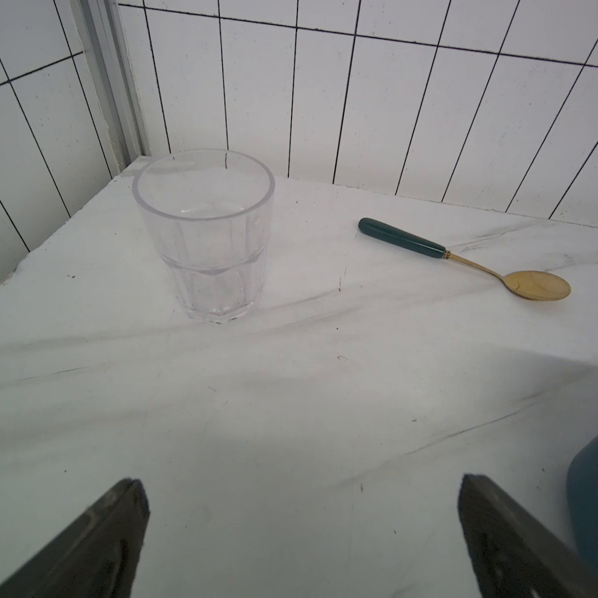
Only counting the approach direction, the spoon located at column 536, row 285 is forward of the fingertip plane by 20.1 cm.
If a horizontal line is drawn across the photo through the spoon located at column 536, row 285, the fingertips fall below it.
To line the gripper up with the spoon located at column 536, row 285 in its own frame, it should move 21.1 cm to the right and 3.1 cm down.
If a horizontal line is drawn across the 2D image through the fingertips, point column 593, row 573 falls below it.
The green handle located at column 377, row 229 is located 27.3 cm from the end effector's fingertips.
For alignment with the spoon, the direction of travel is right.
